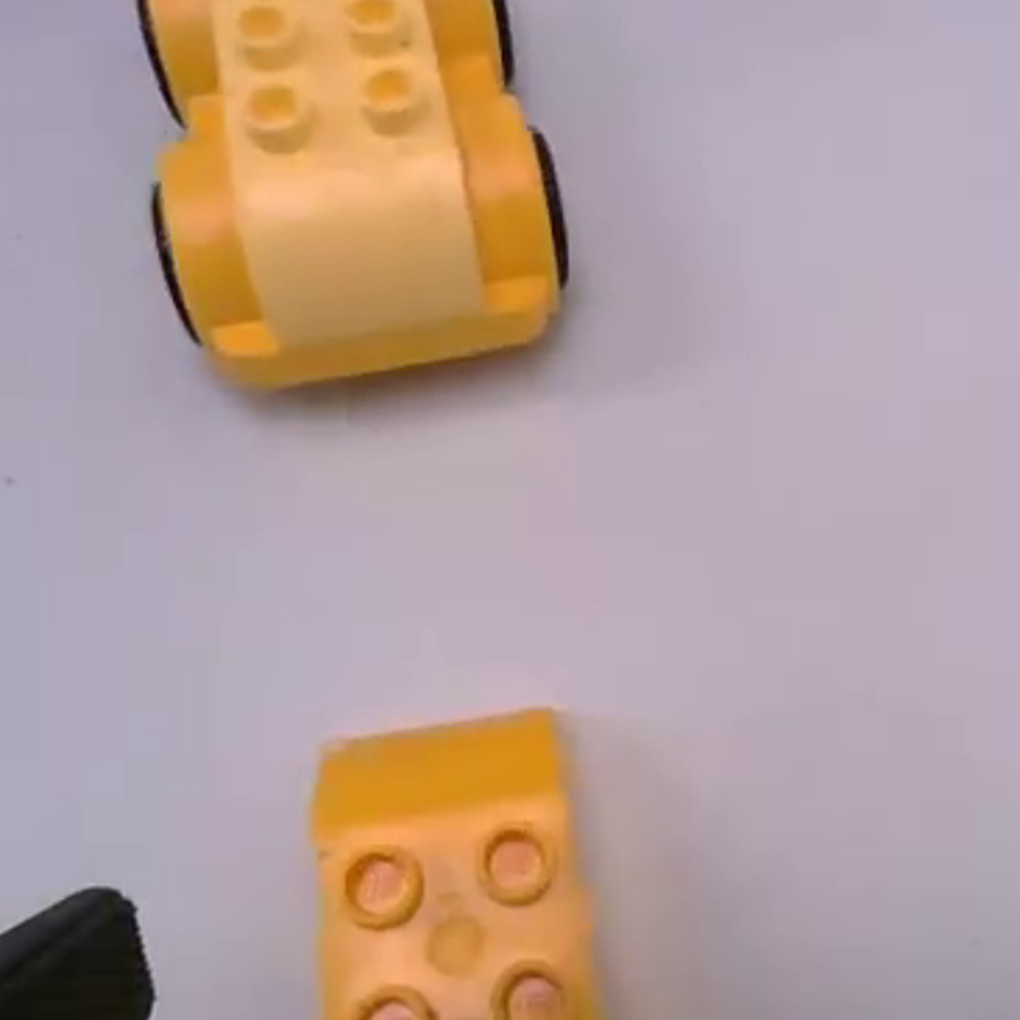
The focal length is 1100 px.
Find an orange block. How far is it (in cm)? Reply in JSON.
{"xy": [452, 801], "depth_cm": 13.4}
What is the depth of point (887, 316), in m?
0.20
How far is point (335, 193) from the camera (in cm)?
15.4
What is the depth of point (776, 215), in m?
0.20
